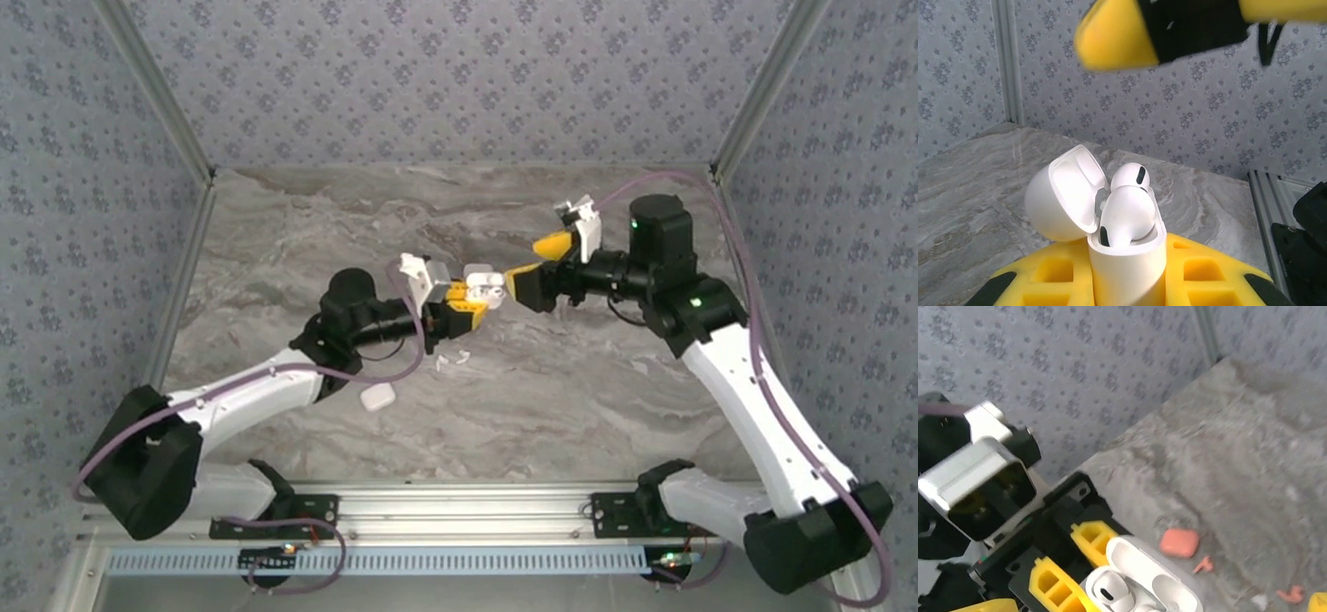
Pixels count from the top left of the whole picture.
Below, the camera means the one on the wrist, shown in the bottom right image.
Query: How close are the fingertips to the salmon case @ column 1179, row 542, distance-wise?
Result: 0.393 meters.
